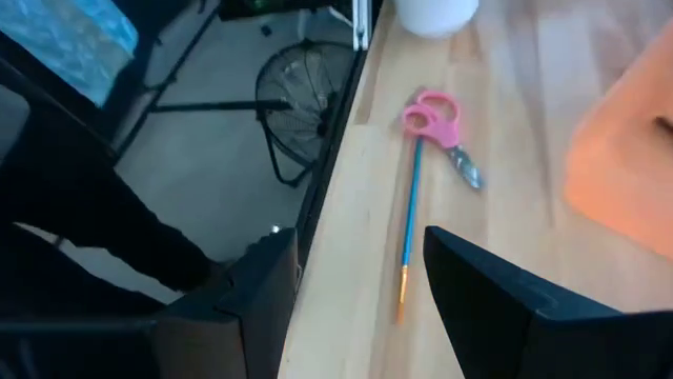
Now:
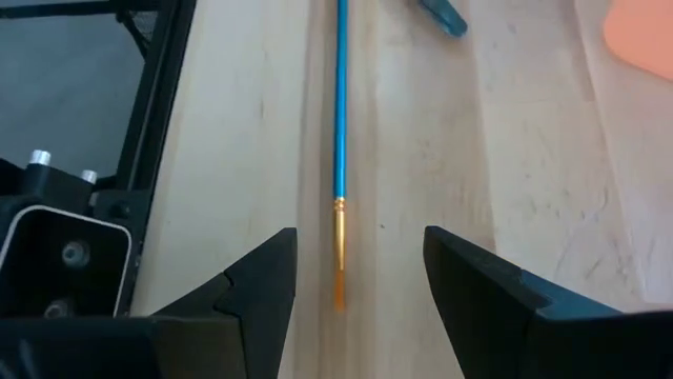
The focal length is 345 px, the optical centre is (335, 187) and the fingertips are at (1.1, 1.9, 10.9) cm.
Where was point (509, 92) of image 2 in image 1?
[505, 221]
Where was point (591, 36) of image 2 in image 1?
[559, 197]
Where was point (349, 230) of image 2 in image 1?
[408, 284]
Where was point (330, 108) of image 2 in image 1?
[405, 217]
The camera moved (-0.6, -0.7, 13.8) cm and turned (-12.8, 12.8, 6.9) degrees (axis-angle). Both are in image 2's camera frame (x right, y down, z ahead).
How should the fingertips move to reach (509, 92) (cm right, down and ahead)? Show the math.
Same point in image 1: (505, 221)
Lens distortion: small
Corrected for the turn = (505, 221) rotated by (12.8, -12.8, -6.9) degrees = (416, 129)
Shift in x = 416 - 509 = -93 px
Pixels from centre = 416 - 335 = 81 px
Depth = (focal length · move right - pixels from centre · move ahead) / shift = (345 · (-0.6) - 81 · 13.8) / (-93) = (-207 - 1117.8) / (-93) = -1324.8 / (-93) = 14.2 cm
Right of the camera = (x - centre x) · depth / focal length = (509 - 335) · 14.2 / 345 = 7.2 cm
Down from the camera = (y - centre y) · depth / focal length = (92 - 187) · 14.2 / 345 = -3.9 cm
Offset = (right, down, depth) - fingertips = (7.2, -3.9, 14.2) - (1.1, 1.9, 10.9) = (6.1, -5.8, 3.3) cm
If I closed now, would that point be between the fingertips? no
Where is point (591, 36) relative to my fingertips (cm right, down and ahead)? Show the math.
Same point in image 1: (559, 197)
Lens distortion: small
Corrected for the turn = (559, 197) rotated by (12.8, -12.8, -6.9) degrees = (461, 101)
Shift in x = 461 - 591 = -130 px
Pixels from centre = 461 - 335 = 126 px
Depth = (focal length · move right - pixels from centre · move ahead) / shift = (345 · (-0.6) - 126 · 13.8) / (-130) = (-207 - 1738.8) / (-130) = -1945.8 / (-130) = 15.0 cm
Right of the camera ≈ 11.3 cm
Down from the camera ≈ -6.7 cm
Offset = (right, down, depth) - fingertips = (11.3, -6.7, 15.0) - (1.1, 1.9, 10.9) = (10.2, -8.6, 4.1) cm
If I closed now, would that point be between the fingertips? no
